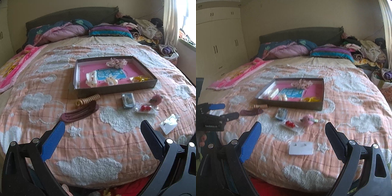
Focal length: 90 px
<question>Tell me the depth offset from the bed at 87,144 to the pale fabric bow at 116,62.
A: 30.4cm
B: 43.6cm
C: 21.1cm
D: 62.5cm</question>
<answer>C</answer>
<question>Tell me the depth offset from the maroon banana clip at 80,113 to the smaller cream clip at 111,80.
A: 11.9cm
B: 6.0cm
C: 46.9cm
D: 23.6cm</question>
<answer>B</answer>
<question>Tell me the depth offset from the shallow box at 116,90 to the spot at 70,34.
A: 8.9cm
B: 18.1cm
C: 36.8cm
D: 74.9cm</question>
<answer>D</answer>
